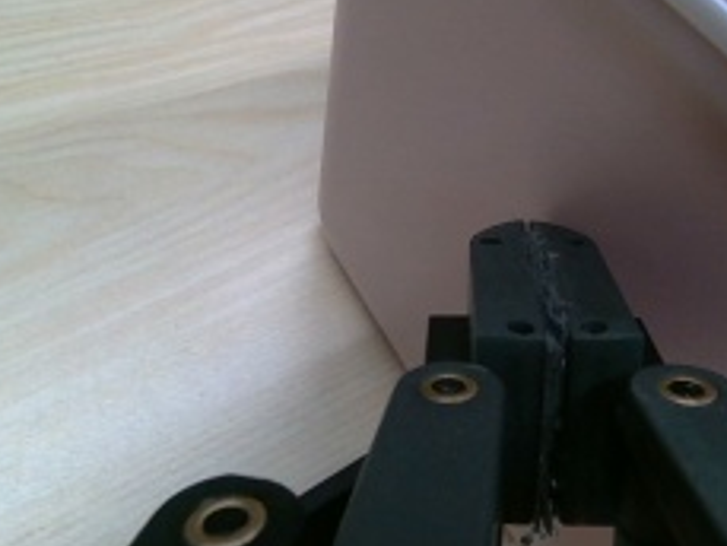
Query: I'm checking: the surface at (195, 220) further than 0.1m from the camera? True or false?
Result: true
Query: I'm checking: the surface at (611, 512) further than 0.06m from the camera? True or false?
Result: true
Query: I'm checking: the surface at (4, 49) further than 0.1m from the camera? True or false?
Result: true
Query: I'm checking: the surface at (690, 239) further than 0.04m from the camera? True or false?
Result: true
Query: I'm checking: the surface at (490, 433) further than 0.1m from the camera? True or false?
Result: false
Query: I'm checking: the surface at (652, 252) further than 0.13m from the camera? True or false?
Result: false
